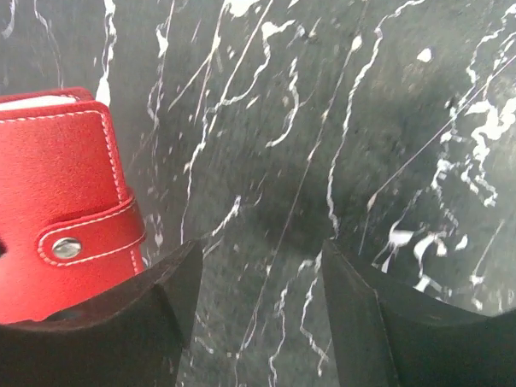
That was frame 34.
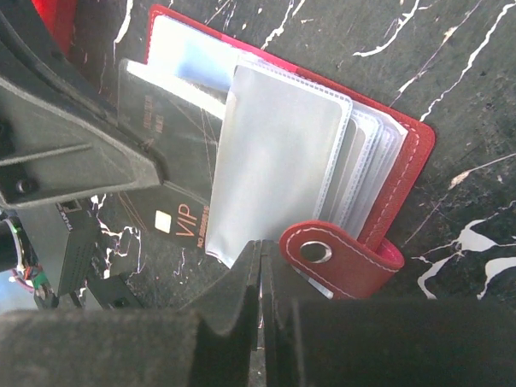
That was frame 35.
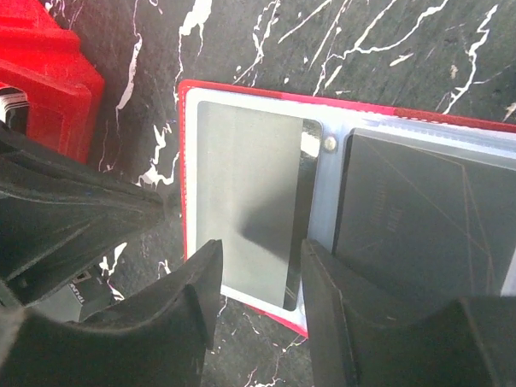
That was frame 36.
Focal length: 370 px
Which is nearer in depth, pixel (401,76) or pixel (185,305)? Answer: Pixel (185,305)
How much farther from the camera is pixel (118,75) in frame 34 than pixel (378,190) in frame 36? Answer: 77 millimeters
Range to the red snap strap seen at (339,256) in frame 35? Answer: ~119 millimeters
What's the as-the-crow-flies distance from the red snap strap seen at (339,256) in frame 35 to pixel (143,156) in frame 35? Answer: ~99 millimeters
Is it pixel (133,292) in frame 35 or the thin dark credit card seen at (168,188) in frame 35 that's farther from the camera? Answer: Pixel (133,292) in frame 35
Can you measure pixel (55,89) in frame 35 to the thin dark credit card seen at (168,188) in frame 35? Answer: ~68 millimeters
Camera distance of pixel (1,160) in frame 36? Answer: ~139 millimeters
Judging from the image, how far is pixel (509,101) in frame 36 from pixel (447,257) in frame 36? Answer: ~49 millimeters
